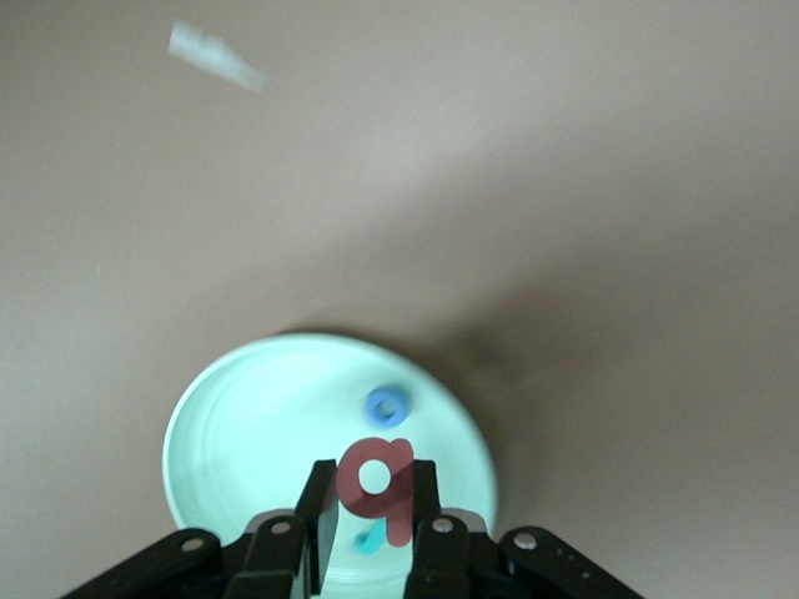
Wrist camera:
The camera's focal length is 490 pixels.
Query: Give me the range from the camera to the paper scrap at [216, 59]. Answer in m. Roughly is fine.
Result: 0.25
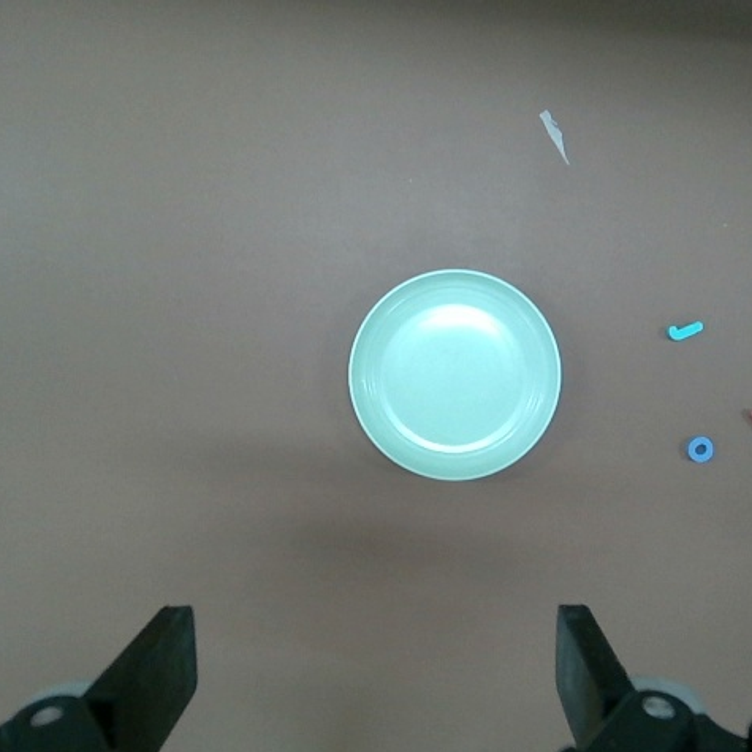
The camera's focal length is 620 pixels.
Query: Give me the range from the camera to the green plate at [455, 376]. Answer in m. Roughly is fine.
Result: 0.59
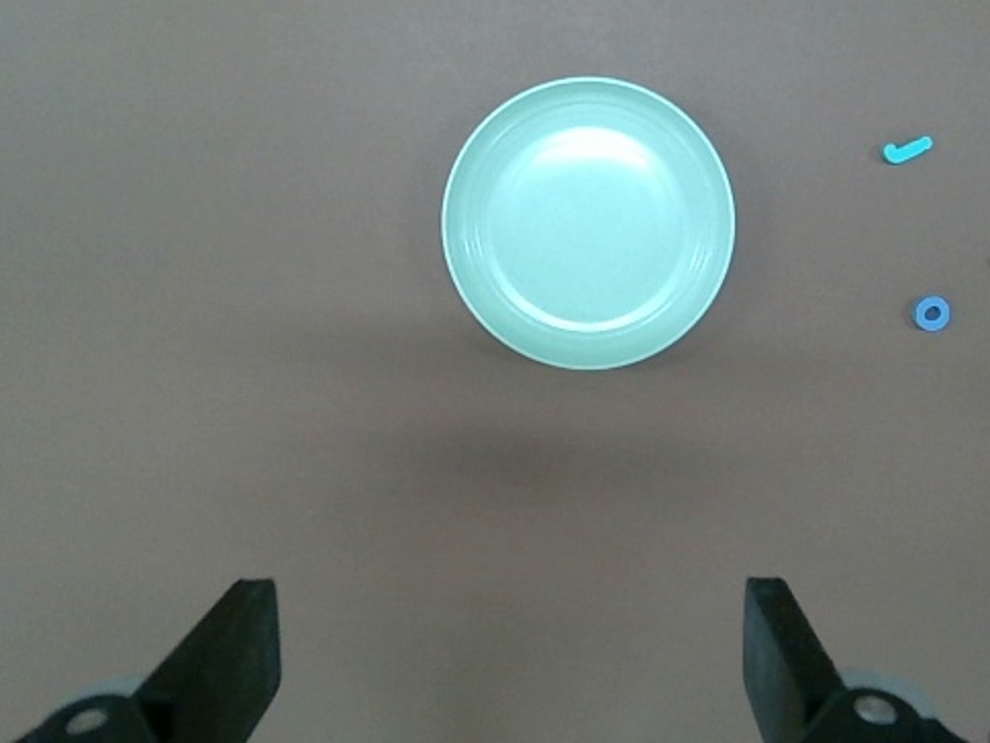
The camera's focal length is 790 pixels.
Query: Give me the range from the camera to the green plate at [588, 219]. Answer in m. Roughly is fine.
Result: 0.55
